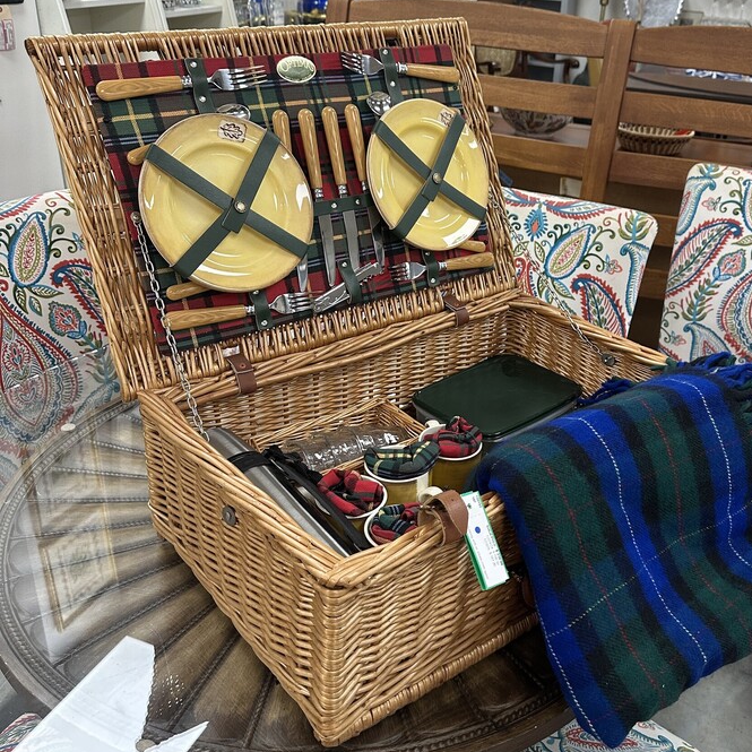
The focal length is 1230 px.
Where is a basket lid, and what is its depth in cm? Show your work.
Position in the image: (152, 114)
Opposite edges: (67, 172), (501, 202)
Size in pixels = √((501 − 67)² + (202 − 172)²) = 435 px
Actual size ≈ 46.1 cm
Distance from the camera = focal length × actual size ÷ size in pixels = 1230 × 46.1 ÷ 435 = 130.4 cm
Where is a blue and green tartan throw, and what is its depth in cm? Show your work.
Position in the image: (656, 537)
Opposite edges: (615, 744), (683, 364)
Size in pixels = √((683 − 615)² + (744 − 364)²) = 386 px
Actual size ≈ 36.4 cm
Distance from the camera = focal length × actual size ÷ size in pixels = 1230 × 36.4 ÷ 386 = 116.0 cm
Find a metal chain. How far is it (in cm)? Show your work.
Position in the image: (166, 328)
Opposite edges: (135, 213), (202, 437)
Size in pixels = √((202 − 135)² + (437 − 213)²) = 234 px
Actual size ≈ 24.1 cm
Distance from the camera = focal length × actual size ÷ size in pixels = 1230 × 24.1 ÷ 234 = 126.7 cm
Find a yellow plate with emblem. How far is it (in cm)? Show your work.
Position in the image: (197, 213)
Opposite edges: (167, 129), (283, 276)
Size in pixels = √((283 − 167)² + (276 − 129)²) = 187 px
Actual size ≈ 19.9 cm
Distance from the camera = focal length × actual size ÷ size in pixels = 1230 × 19.9 ÷ 187 = 130.9 cm
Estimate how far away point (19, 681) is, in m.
1.108
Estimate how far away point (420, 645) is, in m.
1.098
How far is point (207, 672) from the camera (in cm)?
111.7
